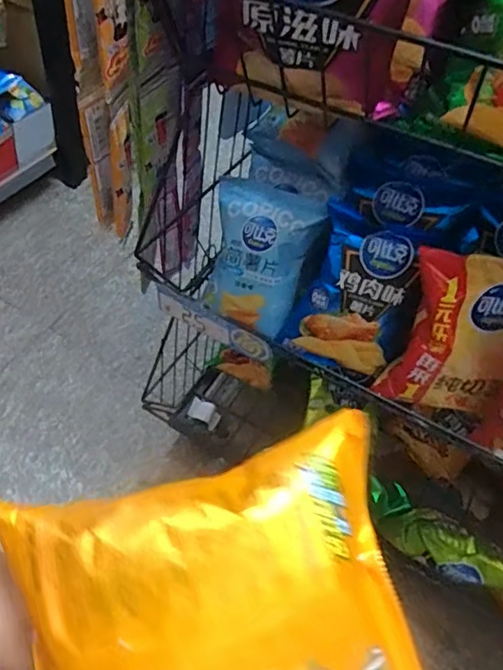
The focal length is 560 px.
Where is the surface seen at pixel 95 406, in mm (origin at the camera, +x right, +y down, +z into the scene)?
(-296, 136, 1035)

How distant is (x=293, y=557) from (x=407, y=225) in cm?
46.1

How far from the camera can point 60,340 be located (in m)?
1.101

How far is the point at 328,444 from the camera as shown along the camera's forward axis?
289 mm

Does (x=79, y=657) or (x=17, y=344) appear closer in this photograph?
(x=79, y=657)

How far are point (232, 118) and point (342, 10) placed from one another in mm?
267

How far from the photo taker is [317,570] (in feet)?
0.866

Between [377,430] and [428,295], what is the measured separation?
386mm

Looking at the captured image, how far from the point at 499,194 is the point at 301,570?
1.746 ft

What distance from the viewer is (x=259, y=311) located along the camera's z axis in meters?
0.669

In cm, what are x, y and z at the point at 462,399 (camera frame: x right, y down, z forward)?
(22.1, 6.8, 62.1)

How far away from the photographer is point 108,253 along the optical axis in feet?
4.152

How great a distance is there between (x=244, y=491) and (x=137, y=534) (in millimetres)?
55

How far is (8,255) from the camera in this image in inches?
48.37

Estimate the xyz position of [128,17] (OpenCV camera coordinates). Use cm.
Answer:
(-8.8, -22.6, 38.4)

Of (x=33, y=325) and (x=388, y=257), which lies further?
(x=33, y=325)

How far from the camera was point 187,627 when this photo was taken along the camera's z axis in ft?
0.818

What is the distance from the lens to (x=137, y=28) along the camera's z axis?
15.91 inches

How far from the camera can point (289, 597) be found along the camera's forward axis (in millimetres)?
259

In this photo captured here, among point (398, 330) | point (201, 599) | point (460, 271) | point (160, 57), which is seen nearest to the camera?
point (201, 599)

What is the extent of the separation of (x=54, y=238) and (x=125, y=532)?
1144mm

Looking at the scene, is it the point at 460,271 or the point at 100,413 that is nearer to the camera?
the point at 460,271

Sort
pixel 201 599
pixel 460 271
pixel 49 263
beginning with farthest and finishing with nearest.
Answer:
1. pixel 49 263
2. pixel 460 271
3. pixel 201 599
